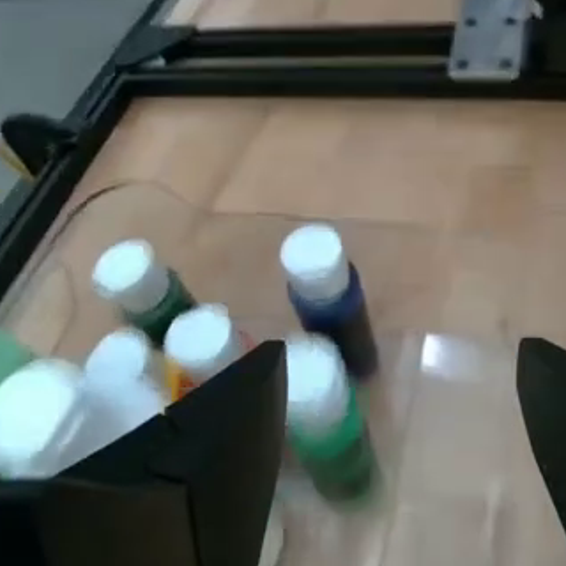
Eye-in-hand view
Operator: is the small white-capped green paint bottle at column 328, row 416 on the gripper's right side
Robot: Nope.
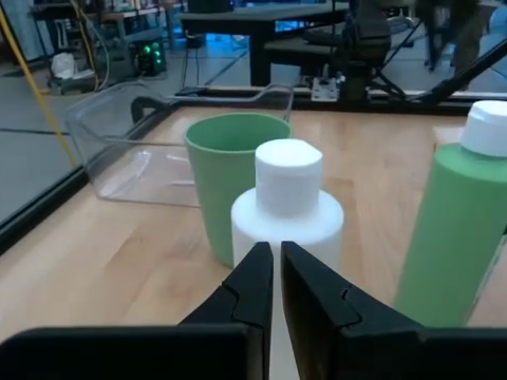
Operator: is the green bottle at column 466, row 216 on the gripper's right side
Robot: Yep.
